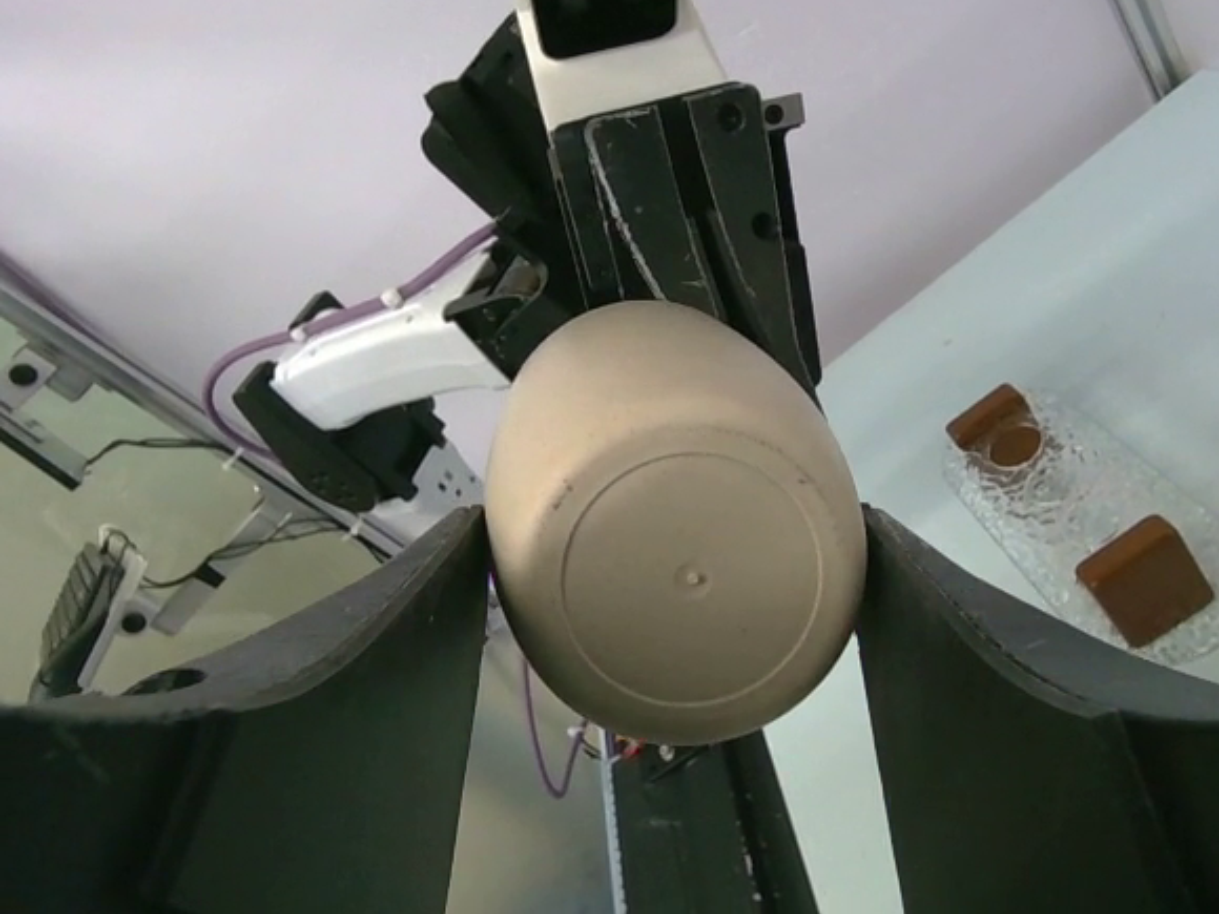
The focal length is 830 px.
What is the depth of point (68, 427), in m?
0.91
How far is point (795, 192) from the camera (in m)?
0.88
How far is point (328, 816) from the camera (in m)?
0.07
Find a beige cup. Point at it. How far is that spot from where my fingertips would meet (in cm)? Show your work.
Where the fingertips would meet: at (675, 516), depth ≈ 14.9 cm
Beige cup: at (675, 517), depth ≈ 11.5 cm
Ahead = object depth - fingertip depth = 11.5 - 14.9 = -3.4 cm
Right of the fingertips ≈ 0.0 cm
Down from the fingertips ≈ -0.4 cm
Straight-line distance = √(ahead² + right² + down²) = √((-3.4)² + 0.0² + (-0.4)²) = 3.4 cm
